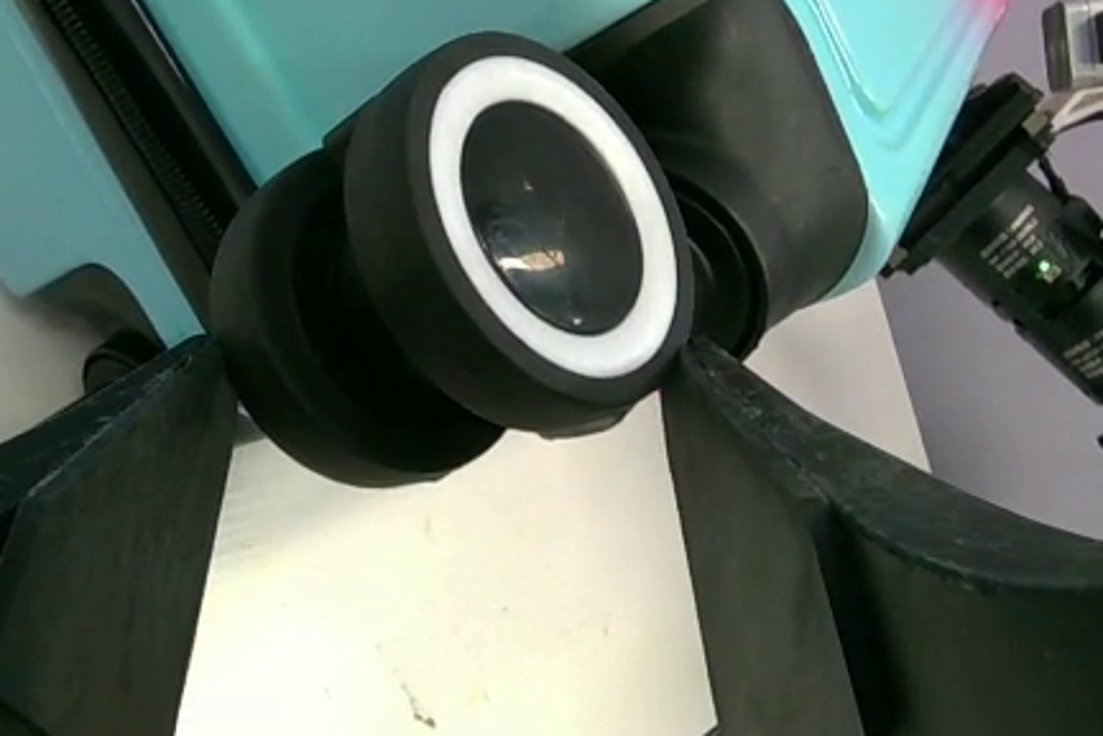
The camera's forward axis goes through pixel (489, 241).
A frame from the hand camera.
where is the luggage relative to the camera? answer as x, y, z in inches, using x right, y down, z forward.
Answer:
(-0.2, -1.5, 6.3)
